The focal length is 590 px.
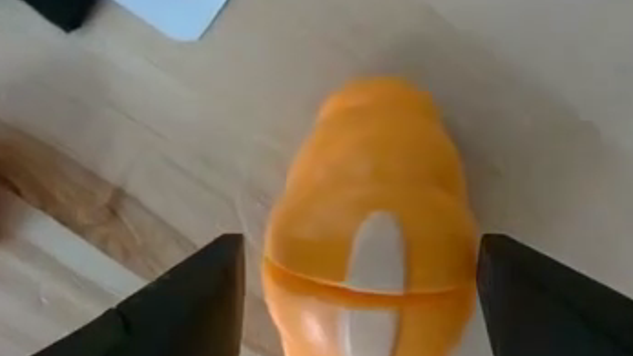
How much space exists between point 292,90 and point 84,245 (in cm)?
6.4

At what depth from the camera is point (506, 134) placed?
0.448 ft

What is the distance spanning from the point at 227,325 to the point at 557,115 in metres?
0.09

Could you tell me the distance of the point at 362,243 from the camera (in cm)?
10.1

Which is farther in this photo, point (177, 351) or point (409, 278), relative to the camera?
point (409, 278)

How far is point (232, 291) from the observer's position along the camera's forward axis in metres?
0.09

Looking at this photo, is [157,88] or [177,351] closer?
[177,351]

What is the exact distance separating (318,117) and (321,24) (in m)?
0.02

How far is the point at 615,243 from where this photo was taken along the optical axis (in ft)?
0.46

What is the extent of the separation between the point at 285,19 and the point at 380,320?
0.234ft

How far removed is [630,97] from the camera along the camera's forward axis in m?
0.14

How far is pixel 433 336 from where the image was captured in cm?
10.4

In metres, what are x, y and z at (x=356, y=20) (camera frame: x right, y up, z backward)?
(0.009, 0.036, -0.134)

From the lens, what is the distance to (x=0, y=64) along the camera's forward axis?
0.14m

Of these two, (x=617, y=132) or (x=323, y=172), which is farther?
(x=617, y=132)

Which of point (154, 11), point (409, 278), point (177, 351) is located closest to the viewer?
point (177, 351)

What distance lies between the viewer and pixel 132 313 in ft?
0.24

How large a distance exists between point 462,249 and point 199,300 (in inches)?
2.02

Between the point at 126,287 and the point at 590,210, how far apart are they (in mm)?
114

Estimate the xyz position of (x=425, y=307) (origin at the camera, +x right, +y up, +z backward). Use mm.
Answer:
(19, -22, -102)

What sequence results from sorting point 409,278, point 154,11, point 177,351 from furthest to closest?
point 154,11, point 409,278, point 177,351

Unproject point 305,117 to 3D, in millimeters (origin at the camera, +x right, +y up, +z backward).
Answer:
(-2, 14, -138)

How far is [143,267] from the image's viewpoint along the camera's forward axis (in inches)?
5.73
